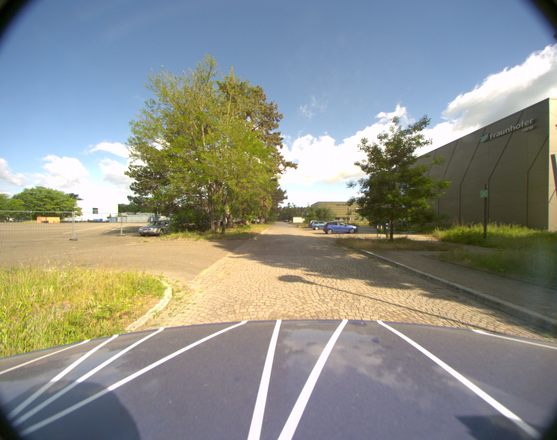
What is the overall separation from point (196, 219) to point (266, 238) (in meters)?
6.41

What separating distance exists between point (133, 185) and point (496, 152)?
3375 centimetres

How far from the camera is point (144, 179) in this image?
19369 millimetres

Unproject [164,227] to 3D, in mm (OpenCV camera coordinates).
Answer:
(-10474, 501, 17733)

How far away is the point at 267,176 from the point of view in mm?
14122

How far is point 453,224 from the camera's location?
60.3 feet

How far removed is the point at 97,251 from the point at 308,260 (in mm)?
10867

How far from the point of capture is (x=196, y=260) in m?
8.08

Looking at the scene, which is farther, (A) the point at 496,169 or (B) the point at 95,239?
(A) the point at 496,169

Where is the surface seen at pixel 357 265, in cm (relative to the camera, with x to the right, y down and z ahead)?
(296, 162, 739)

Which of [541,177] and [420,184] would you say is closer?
[420,184]

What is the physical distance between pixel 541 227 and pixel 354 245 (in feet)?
48.9

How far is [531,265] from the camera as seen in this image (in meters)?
5.07

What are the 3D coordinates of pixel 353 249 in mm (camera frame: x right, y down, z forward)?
(4116, 1529, 10857)

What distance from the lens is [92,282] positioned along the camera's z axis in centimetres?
348

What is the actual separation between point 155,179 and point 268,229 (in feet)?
60.6

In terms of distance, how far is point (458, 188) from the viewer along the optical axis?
20821 millimetres

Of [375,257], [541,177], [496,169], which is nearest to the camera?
[375,257]

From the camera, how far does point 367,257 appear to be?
8859 mm

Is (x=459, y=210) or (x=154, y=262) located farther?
(x=459, y=210)

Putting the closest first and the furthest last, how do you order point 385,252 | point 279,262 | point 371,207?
point 279,262
point 385,252
point 371,207

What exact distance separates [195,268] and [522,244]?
1525cm

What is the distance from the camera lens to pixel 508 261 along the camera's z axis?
557cm
